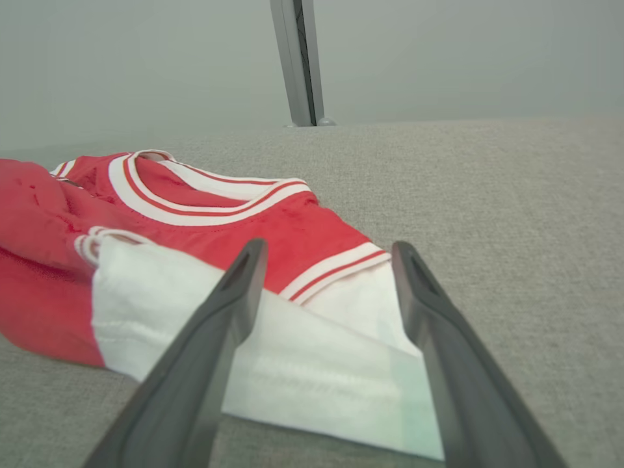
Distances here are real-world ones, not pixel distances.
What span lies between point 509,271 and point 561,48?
1.738 feet

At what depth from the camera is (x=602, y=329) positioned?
12.1cm

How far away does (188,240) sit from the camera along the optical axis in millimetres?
181

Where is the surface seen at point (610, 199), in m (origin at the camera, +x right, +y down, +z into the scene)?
(0.183, -0.021, 0.178)

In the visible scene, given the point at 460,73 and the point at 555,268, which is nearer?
the point at 555,268

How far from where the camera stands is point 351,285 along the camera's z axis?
144 mm

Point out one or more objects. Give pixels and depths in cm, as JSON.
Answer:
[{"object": "grey padded table", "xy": [568, 227], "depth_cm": 16.5}]

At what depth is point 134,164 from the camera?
23.2cm

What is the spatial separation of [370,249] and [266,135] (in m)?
0.21

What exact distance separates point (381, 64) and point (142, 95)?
18.13 inches

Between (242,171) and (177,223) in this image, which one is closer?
(177,223)

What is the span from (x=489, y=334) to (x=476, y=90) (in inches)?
21.24

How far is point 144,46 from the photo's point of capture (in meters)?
0.57

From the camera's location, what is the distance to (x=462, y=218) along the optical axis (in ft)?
0.59

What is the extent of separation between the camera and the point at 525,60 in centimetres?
48.2

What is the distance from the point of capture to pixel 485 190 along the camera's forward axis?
7.79 inches

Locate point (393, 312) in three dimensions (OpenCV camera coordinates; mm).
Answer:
(35, 34, 135)

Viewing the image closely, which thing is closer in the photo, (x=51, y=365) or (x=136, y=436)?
(x=136, y=436)
